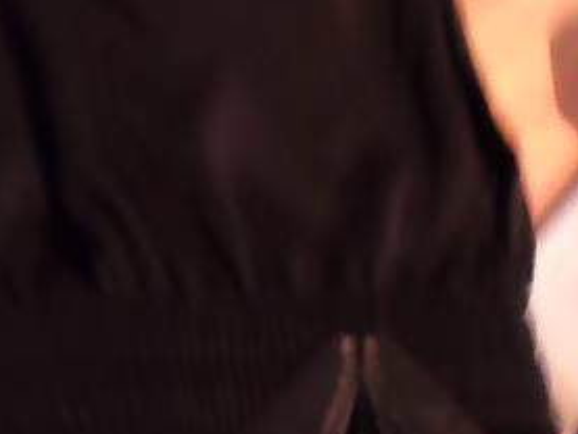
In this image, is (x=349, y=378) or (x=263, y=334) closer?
(x=349, y=378)

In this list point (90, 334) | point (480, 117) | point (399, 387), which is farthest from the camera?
point (480, 117)

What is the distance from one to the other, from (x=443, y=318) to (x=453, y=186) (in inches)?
2.33

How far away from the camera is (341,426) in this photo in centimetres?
10.6

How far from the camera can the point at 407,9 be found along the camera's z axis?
0.369 m

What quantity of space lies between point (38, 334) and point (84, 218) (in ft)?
0.122

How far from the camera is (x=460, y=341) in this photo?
0.292 metres

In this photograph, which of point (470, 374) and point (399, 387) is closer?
point (399, 387)

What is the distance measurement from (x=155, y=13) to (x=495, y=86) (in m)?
0.149

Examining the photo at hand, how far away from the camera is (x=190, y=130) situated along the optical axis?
295mm

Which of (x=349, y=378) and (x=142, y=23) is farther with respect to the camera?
(x=142, y=23)

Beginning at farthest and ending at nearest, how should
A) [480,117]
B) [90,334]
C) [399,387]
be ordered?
[480,117] > [90,334] > [399,387]

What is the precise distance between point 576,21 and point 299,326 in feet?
0.794

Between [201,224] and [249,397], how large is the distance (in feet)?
0.174

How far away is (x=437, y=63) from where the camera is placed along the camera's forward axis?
36.0 cm

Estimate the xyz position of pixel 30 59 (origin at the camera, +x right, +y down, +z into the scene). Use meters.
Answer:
(-0.076, -0.047, 0.281)

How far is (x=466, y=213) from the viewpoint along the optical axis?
330 mm

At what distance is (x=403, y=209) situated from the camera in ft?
1.058

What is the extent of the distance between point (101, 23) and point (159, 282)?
0.089 metres

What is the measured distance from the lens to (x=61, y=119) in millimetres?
273

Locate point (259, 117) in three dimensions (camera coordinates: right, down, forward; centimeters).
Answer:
(-1.0, -3.3, 31.1)

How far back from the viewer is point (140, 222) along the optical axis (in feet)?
0.887

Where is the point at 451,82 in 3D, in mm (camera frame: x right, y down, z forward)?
(63, -52, 357)
